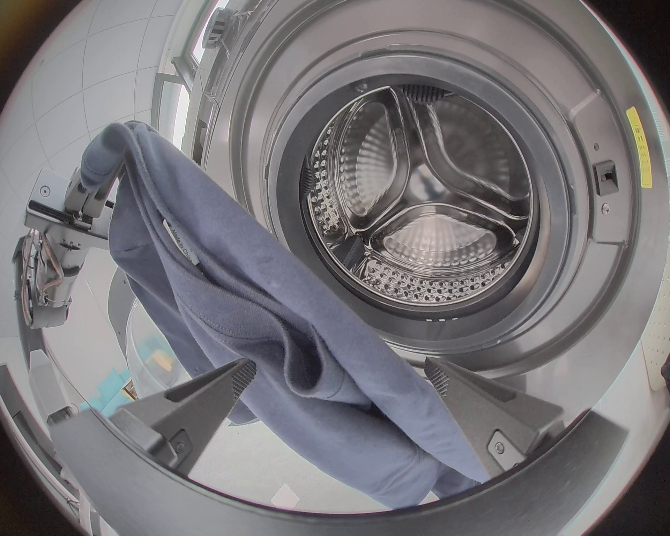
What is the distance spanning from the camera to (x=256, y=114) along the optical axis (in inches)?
5.95

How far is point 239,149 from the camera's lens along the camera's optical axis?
0.628 ft

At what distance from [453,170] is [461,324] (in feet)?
0.966

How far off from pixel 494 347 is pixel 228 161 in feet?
1.357

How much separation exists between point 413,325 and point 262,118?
0.332 meters

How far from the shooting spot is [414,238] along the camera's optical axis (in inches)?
17.82

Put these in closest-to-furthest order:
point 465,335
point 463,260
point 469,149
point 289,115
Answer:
1. point 289,115
2. point 465,335
3. point 469,149
4. point 463,260

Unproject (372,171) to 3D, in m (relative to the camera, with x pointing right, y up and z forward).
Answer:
(0.090, 0.238, 0.410)

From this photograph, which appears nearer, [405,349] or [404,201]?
[405,349]

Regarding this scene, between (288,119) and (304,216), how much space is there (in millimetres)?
154

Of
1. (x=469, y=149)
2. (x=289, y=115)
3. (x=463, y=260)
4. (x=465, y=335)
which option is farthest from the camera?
(x=463, y=260)

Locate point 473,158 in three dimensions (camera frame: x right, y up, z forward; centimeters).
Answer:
(27.1, 21.5, 26.7)

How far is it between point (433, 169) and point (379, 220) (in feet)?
0.636

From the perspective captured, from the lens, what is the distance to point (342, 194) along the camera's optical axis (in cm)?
49.6

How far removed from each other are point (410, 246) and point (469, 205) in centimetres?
18.8

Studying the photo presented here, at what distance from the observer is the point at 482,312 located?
0.183 metres

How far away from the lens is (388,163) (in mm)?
366

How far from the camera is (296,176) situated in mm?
215

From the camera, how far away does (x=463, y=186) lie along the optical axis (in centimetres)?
30.5

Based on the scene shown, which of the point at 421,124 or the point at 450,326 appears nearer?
the point at 450,326

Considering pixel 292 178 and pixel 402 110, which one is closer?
pixel 292 178

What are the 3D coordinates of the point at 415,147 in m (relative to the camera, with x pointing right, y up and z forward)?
(0.163, 0.246, 0.309)

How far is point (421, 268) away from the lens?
473 mm
